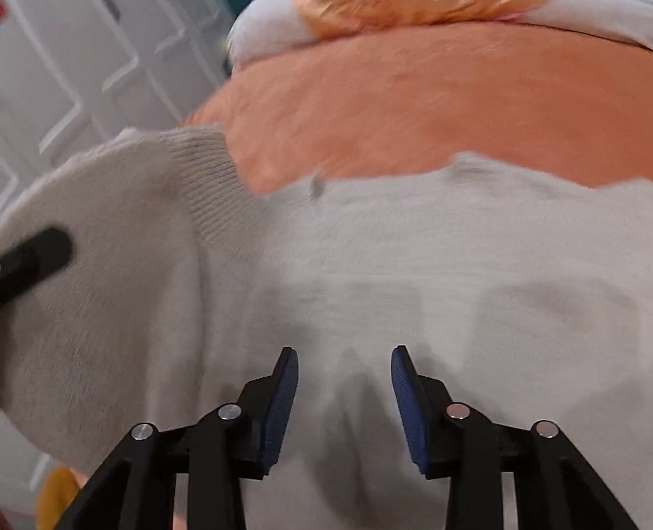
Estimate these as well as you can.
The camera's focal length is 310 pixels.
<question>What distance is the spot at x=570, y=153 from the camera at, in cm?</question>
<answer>19.5 centimeters</answer>
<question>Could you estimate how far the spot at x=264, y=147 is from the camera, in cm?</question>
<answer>38.6 centimeters</answer>
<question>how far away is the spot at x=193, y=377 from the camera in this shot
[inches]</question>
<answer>6.1 inches</answer>
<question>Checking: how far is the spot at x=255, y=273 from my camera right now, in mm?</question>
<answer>223 millimeters</answer>
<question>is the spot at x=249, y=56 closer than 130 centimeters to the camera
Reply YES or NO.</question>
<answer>YES</answer>
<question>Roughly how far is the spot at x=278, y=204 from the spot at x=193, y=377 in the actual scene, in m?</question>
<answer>0.167 meters</answer>
